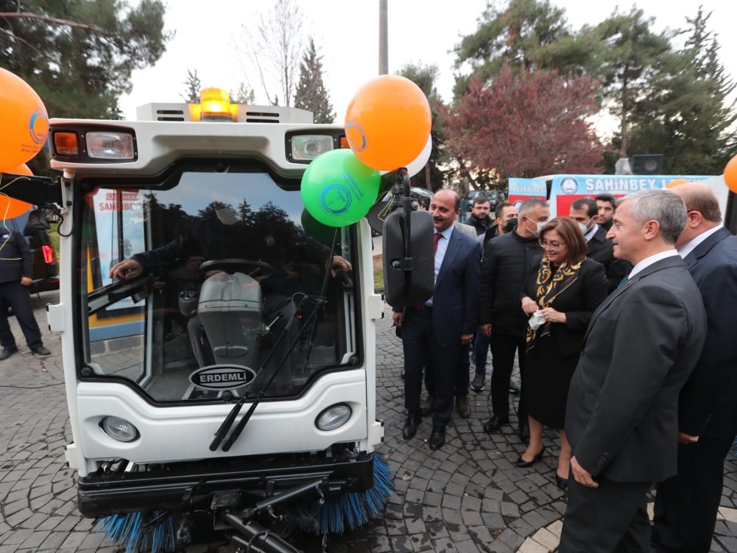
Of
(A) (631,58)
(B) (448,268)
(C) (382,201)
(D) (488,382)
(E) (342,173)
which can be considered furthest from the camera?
(A) (631,58)

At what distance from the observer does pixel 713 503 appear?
205 centimetres

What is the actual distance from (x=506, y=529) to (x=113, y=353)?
266cm

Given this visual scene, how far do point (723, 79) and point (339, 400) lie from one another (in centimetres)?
4093

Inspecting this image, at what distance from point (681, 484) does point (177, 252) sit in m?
3.05

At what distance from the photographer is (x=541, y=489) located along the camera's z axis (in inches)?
114

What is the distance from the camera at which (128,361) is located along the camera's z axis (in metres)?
2.18

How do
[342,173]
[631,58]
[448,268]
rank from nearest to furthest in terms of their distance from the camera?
1. [342,173]
2. [448,268]
3. [631,58]

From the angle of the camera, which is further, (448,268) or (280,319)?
(448,268)

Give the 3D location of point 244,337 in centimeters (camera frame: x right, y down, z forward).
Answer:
(-72, 35, 222)

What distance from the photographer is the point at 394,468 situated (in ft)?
10.3

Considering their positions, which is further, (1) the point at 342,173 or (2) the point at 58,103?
(2) the point at 58,103

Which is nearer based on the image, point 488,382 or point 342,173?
point 342,173

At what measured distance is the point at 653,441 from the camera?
64.7 inches

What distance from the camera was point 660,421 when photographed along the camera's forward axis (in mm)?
1642

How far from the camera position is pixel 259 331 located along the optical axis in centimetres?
223

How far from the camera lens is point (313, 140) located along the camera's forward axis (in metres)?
1.99

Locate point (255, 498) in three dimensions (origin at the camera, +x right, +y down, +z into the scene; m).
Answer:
(-0.58, 1.14, 1.98)

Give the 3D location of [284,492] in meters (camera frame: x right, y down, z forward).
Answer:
(-0.43, 1.10, 1.97)

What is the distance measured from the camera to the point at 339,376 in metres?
2.12

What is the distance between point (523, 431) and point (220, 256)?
3.04m

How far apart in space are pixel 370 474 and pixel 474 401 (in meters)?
2.43

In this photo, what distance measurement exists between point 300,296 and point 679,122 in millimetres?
34827
